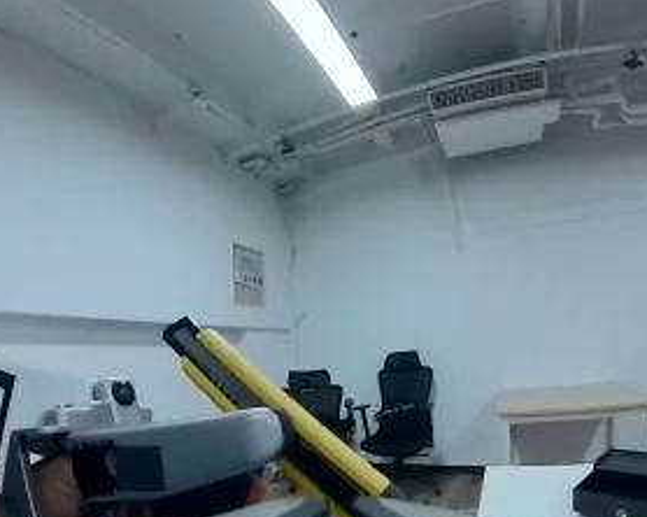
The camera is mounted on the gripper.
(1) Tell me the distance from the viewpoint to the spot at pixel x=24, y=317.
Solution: ~144.6 cm
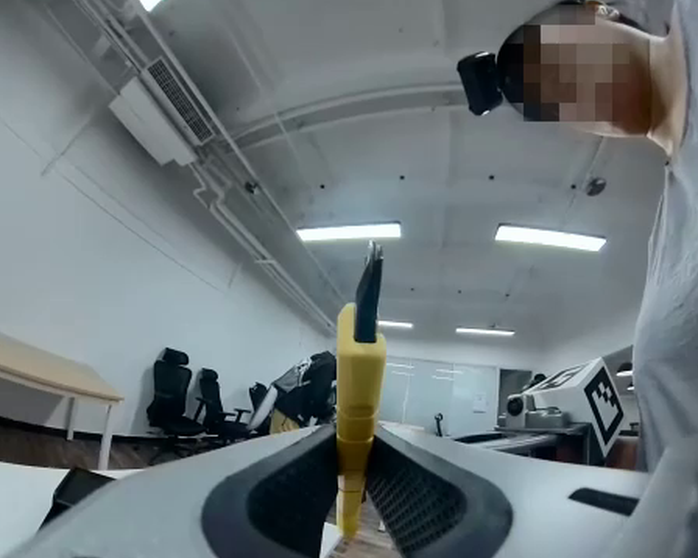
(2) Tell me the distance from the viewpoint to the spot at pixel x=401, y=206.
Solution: ~298.0 cm
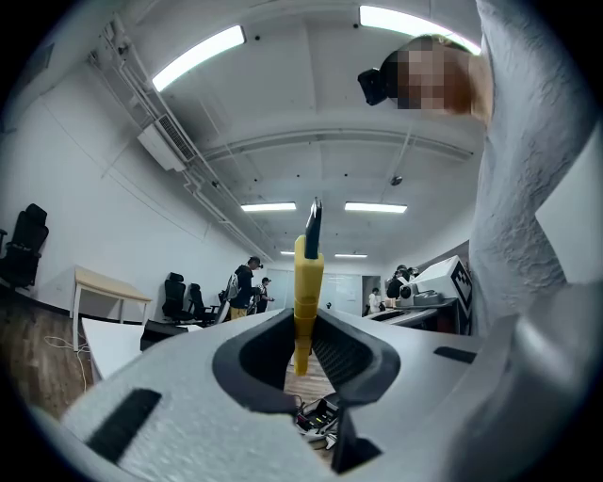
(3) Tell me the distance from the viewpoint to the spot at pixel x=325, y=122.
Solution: ~164.6 cm
